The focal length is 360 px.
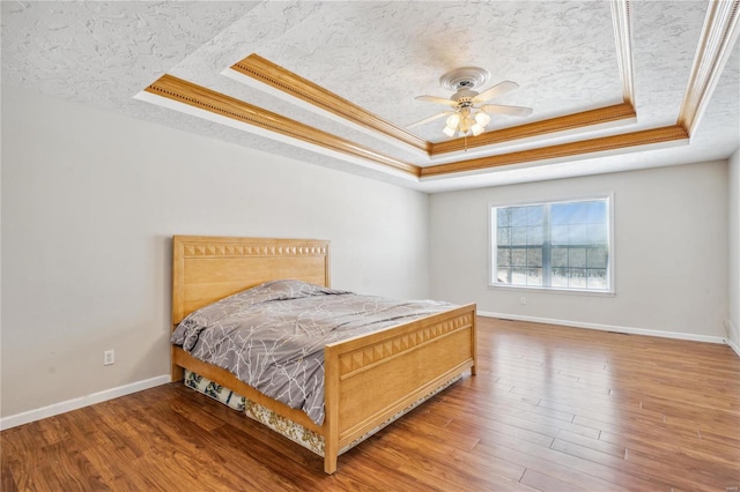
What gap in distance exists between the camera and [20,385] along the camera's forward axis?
2.44 m

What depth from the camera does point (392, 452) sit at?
6.89ft

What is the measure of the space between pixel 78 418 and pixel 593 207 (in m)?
6.30

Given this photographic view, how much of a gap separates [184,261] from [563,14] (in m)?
3.40

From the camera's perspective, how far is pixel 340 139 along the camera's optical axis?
169 inches

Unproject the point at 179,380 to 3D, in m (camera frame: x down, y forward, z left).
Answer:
(1.22, 3.26, 1.72)

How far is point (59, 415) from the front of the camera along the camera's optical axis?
2.57m

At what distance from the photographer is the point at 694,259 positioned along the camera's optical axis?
180 inches

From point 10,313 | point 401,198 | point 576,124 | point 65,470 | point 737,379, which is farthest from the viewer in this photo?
point 401,198

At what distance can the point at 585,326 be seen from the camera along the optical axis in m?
5.27

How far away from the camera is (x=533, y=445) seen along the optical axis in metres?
2.18

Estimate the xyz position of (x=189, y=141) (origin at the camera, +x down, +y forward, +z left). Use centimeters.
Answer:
(-99, 340, 170)

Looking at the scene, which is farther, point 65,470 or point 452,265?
point 452,265

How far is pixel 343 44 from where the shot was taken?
2.49 m

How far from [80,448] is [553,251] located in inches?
234

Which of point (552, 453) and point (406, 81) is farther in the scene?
point (406, 81)

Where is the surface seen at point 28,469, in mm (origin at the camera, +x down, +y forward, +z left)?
(1207, 1948, 1843)

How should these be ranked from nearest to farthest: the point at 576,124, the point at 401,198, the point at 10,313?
the point at 10,313, the point at 576,124, the point at 401,198

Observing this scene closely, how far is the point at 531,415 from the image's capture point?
2.56m

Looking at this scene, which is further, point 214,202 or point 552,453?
point 214,202

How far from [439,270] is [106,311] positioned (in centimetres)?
525

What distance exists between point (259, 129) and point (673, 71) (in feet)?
11.0

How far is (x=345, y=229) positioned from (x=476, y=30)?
10.4 ft
